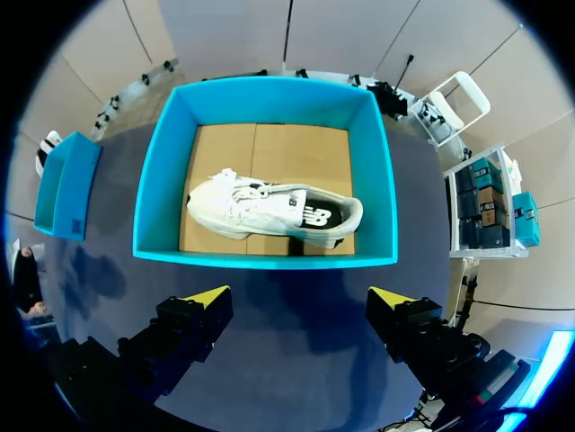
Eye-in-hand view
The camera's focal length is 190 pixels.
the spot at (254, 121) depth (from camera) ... 366 mm
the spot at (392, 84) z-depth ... 1338 mm
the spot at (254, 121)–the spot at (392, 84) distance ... 1797 mm
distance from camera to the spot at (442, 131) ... 1541 mm
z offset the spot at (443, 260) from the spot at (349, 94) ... 117 mm
